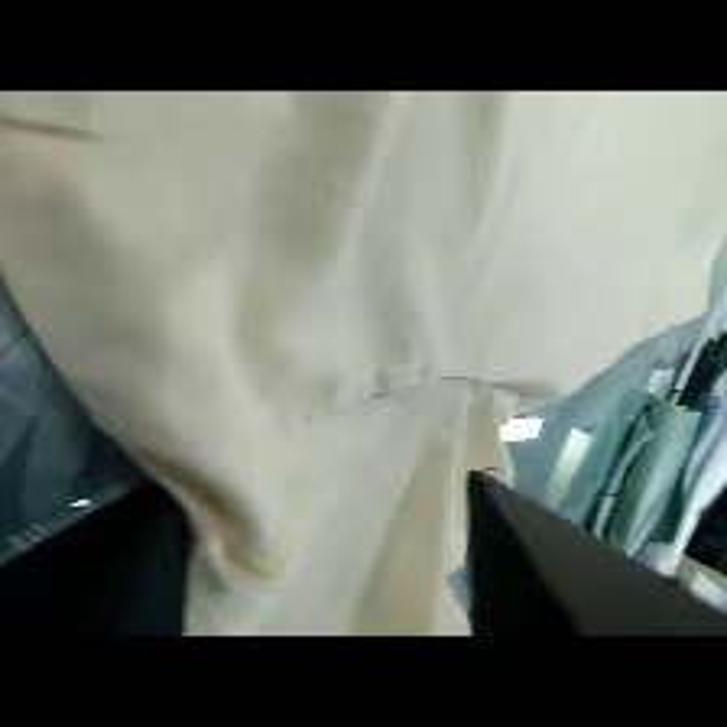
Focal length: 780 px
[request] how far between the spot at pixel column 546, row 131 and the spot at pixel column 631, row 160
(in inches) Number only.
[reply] 3.9
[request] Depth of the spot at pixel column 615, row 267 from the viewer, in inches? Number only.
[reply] 15.4
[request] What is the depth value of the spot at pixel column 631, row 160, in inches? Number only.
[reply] 13.1
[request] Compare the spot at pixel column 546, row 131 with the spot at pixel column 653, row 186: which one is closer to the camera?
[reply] spot at pixel column 546, row 131
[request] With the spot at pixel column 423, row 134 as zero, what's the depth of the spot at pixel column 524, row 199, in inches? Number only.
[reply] 2.7
